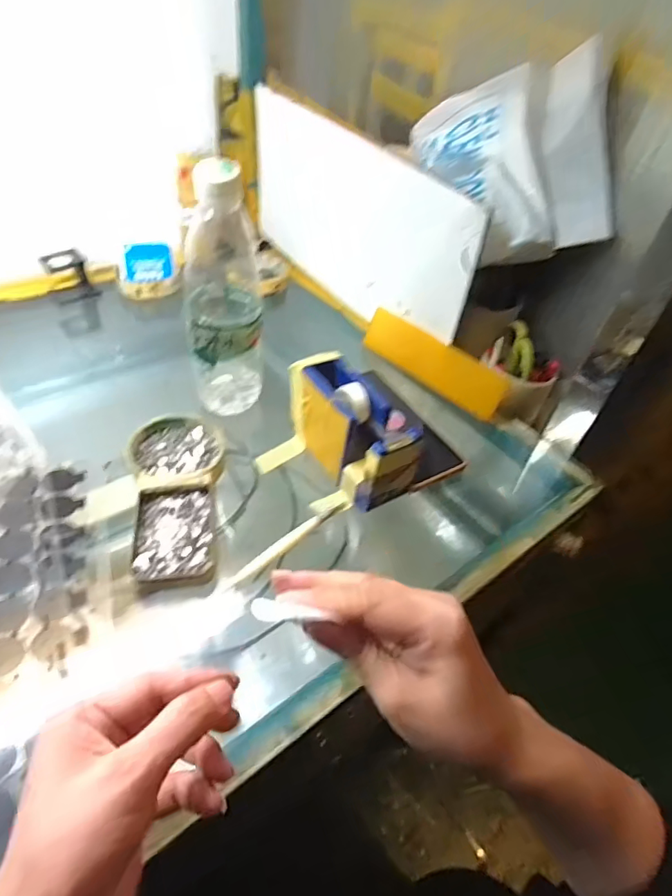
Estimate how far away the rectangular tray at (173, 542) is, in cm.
39.1
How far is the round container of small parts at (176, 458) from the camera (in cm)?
44.8
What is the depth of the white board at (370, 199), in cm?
61.6
